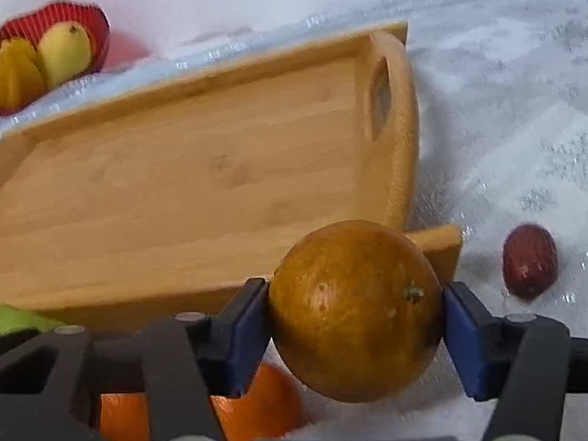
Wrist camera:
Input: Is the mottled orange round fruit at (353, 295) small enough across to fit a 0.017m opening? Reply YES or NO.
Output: NO
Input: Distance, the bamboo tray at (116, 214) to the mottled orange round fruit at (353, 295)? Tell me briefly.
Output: About 0.229m, straight-line.
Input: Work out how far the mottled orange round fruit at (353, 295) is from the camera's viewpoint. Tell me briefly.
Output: 0.119m, roughly.
